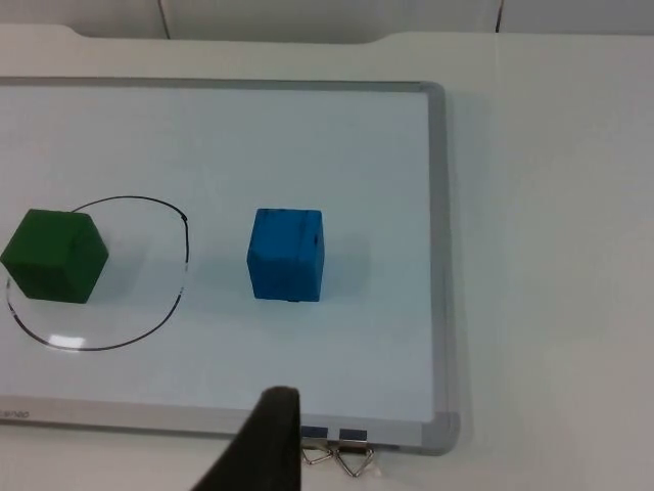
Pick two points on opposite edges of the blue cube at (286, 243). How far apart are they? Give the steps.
Real size ≈ 6.8 cm
Edge pixels: (286, 209), (286, 300)
Apparent size = 300 - 209 = 91 px
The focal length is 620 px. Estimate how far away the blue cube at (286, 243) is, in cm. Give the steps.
Distance from the camera = focal length × real size / apparent size = 620 × 6.8 / 91 = 46.3 cm
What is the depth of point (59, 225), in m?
0.462
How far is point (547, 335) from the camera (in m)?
0.448
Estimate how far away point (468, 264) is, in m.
0.493
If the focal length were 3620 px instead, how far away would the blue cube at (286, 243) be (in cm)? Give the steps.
Distance from the camera = focal length × real size / apparent size = 3620 × 6.8 / 91 = 270.5 cm
